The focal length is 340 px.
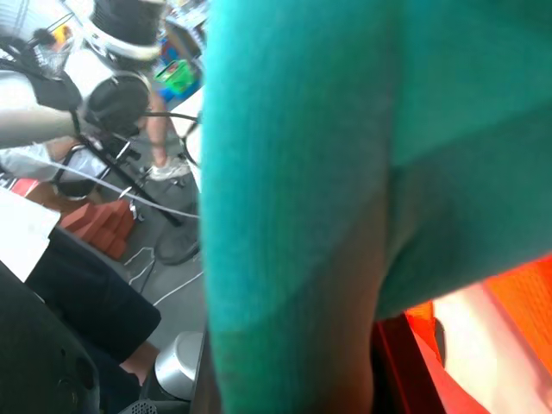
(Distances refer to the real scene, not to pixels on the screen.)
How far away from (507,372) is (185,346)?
32.1 centimetres

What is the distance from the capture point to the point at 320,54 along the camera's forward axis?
0.047 meters

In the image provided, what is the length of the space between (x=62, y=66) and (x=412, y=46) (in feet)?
1.203

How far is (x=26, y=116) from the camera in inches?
12.19

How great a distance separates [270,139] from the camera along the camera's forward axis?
0.046 metres

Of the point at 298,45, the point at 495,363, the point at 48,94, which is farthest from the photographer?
the point at 48,94

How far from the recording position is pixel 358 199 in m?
0.050

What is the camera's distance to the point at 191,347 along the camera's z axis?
39.6cm

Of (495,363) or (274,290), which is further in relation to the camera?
(495,363)

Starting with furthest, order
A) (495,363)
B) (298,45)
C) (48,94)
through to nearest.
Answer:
1. (48,94)
2. (495,363)
3. (298,45)

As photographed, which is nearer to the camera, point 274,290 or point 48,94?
point 274,290

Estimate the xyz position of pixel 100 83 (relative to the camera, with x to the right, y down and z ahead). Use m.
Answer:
(-0.169, -0.122, 0.332)

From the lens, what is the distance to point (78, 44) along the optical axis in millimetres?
321

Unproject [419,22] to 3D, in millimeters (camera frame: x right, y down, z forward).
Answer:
(22, -28, 51)

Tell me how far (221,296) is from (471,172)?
45mm

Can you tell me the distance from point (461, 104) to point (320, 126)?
0.024m

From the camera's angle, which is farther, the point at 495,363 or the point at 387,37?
the point at 495,363

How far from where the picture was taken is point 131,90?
13.59 inches

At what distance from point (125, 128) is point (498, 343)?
1.225 ft

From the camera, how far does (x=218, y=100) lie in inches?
1.93

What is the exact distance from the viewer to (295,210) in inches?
1.87

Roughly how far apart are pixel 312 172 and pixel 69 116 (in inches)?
14.09

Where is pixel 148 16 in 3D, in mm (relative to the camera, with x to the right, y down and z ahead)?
(-116, -180, 318)
